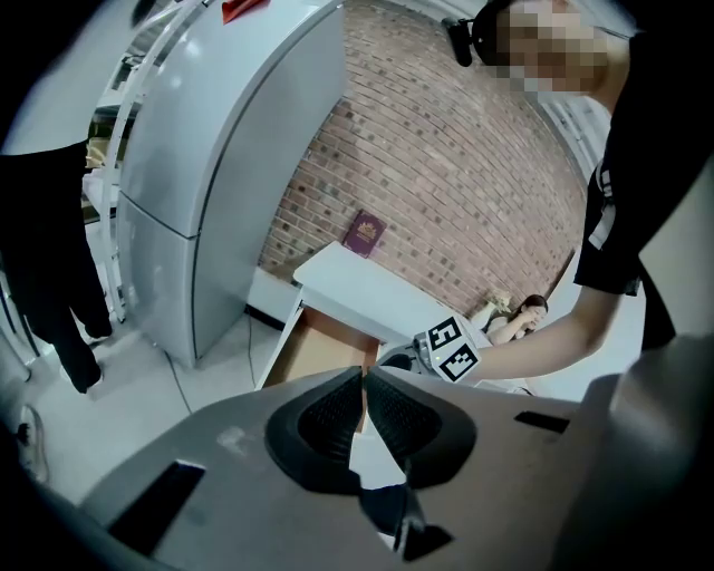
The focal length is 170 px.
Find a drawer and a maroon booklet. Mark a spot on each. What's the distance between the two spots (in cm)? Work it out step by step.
Drawer: pixel (318, 349), depth ≈ 54.0 cm
Maroon booklet: pixel (364, 234), depth ≈ 84.5 cm
Difference in the image plane ≈ 50.5 cm
Depth difference = 84.5 − 54.0 = 30.5 cm
Total distance = √(difference in the image plane² + depth difference²) = √(50.5² + 30.5²) = 59.0 cm
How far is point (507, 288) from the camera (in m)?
1.021
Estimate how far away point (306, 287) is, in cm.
37.2
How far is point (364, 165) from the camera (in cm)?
74.6
